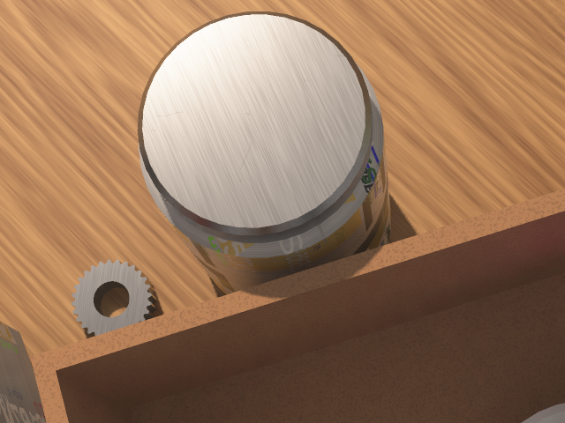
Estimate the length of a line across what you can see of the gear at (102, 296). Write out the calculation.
Physical span: about 3.3 cm
Edge pixels: (74, 306), (150, 282)
Span in pixels = sqrt((150 - 74)^2 + (306 - 282)^2) = 80 px
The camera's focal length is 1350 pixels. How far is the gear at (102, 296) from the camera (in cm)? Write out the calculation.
Distance = focal length * physical span / span in pixels = 1350 * 3.3 / 80 = 55.7 cm
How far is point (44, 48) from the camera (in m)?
0.600
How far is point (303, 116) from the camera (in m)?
0.430
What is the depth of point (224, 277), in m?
0.494
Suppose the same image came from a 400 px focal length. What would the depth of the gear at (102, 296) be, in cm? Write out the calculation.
Distance = focal length * physical span / span in pixels = 400 * 3.3 / 80 = 16.5 cm
